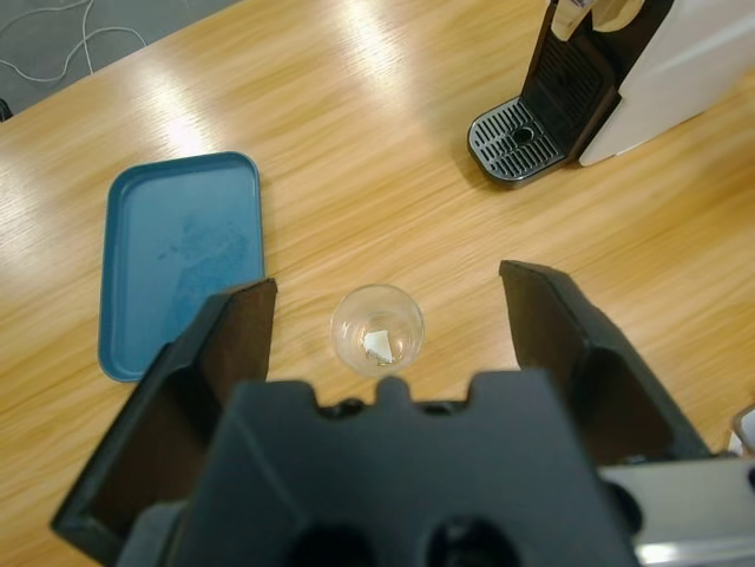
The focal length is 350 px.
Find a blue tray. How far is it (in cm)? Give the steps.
Pixel: (184, 217)
Opposite edges: (104, 262), (263, 271)
Apparent size = sqrt((263 - 104)**2 + (271 - 262)**2) = 159 px
True size ~ 17.7 cm
Depth = focal length * true size / apparent size = 350 * 17.7 / 159 = 39.0 cm
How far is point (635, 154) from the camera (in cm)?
36.8
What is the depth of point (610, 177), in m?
0.364
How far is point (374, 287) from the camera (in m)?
0.277
